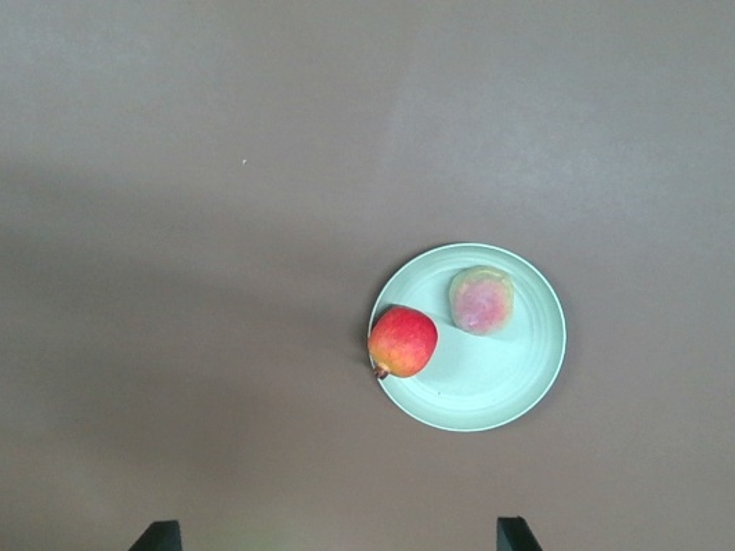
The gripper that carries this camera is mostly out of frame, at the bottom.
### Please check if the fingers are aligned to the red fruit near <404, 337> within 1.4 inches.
no

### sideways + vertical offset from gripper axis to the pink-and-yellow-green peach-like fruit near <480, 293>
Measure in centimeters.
Move 12.5 centimeters to the right and 5.5 centimeters up.

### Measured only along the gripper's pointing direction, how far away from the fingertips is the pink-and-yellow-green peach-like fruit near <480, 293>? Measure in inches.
I'd say 16.0 inches.

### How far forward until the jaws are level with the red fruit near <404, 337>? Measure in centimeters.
41.1 centimeters or so.

